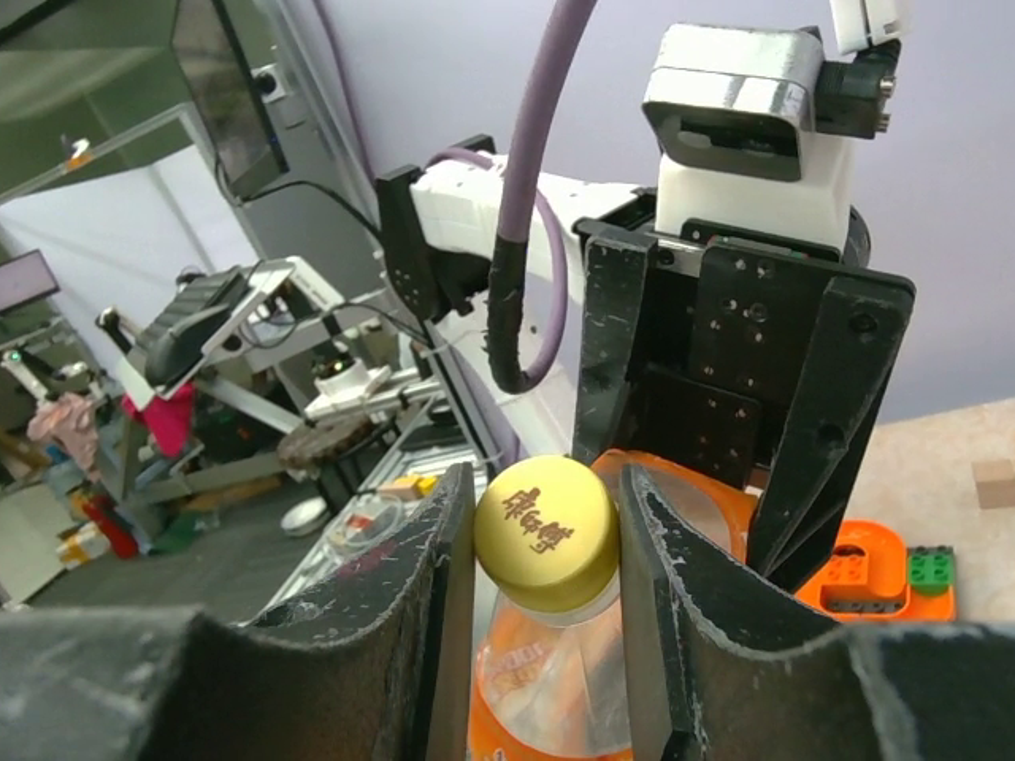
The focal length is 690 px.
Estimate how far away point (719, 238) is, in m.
0.209
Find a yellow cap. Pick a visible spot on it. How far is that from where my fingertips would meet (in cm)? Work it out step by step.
Where the fingertips would meet: at (554, 479), depth ≈ 14.9 cm
Yellow cap: at (519, 530), depth ≈ 10.4 cm
Forward = object depth - fingertip depth = 10.4 - 14.9 = -4.5 cm
Right of the fingertips ≈ -0.4 cm
Down from the fingertips ≈ 0.1 cm
Straight-line distance = √(forward² + right² + down²) = √((-4.5)² + (-0.4)² + 0.1²) = 4.5 cm
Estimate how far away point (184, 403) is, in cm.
282.4
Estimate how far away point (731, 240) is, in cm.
20.7
